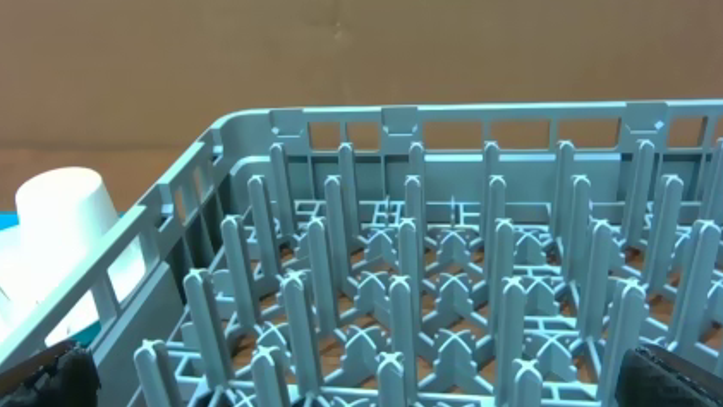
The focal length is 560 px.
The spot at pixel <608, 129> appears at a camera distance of 58.5 centimeters.
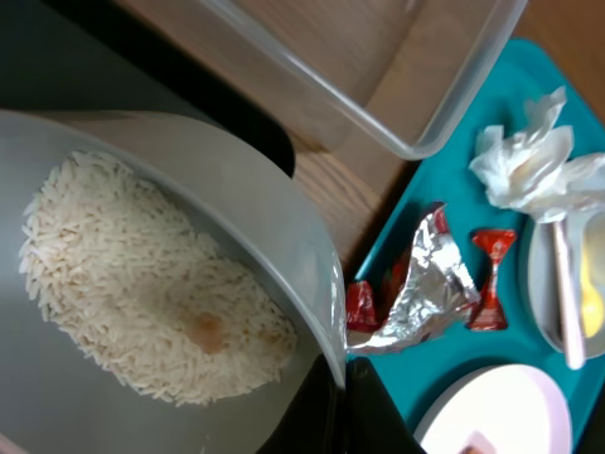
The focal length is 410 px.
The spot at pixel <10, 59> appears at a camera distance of 22.0 centimeters.
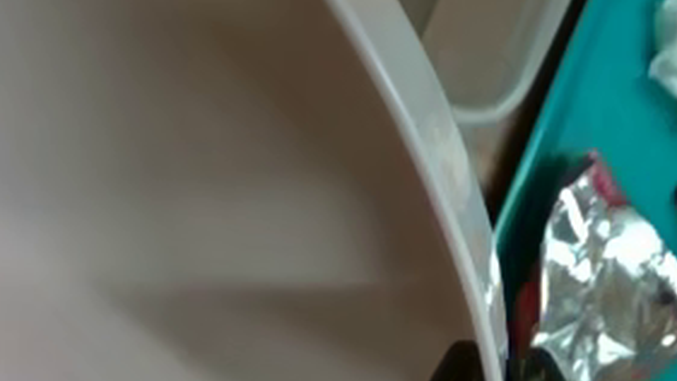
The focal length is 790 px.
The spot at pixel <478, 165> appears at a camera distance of 31.4 centimeters.
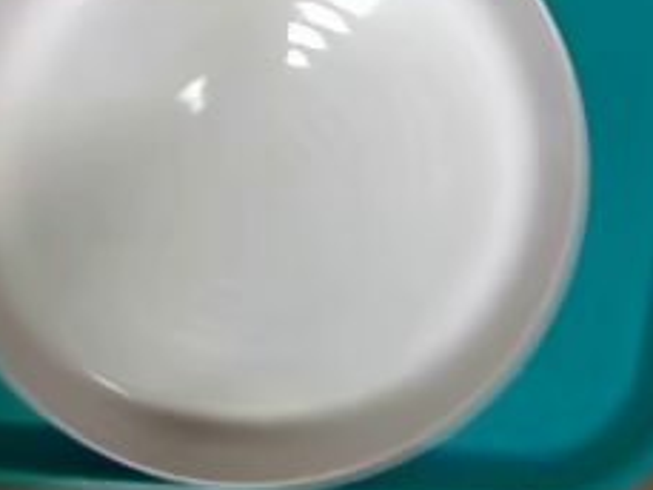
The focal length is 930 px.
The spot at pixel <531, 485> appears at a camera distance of 30.4 centimeters.
